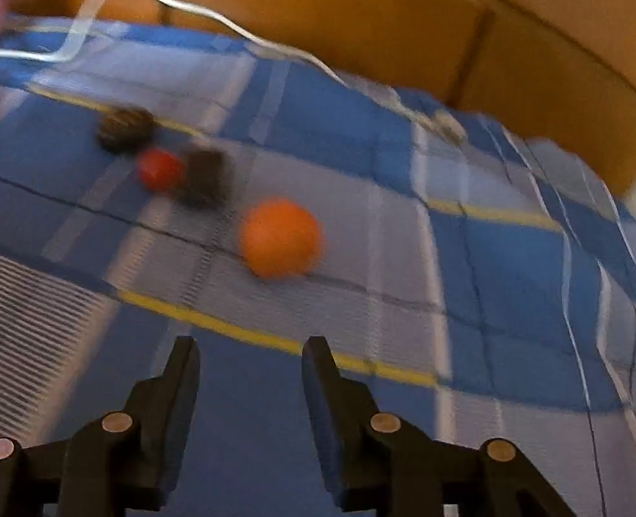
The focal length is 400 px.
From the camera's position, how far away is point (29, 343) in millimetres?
134

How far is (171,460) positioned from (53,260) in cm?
14.6

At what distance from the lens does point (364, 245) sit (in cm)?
24.4

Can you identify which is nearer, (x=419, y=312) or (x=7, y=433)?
(x=7, y=433)

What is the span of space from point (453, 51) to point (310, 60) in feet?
0.604

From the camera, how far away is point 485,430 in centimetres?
17.8

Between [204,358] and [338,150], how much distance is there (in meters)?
0.205

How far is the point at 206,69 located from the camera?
0.345m

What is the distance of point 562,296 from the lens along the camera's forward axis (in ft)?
0.888

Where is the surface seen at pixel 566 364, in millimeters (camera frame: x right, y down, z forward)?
(177, 73, 230)

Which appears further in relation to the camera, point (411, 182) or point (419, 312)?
point (411, 182)

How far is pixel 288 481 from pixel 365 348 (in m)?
0.078

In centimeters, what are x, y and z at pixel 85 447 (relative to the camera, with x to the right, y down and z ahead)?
(-4.4, 3.8, 6.1)

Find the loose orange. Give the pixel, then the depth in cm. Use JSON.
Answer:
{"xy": [280, 238], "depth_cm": 18.5}

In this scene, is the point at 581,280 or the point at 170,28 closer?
the point at 581,280

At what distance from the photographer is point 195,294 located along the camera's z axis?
0.601 feet

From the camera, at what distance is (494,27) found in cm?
39.0

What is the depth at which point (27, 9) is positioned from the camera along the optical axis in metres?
0.372
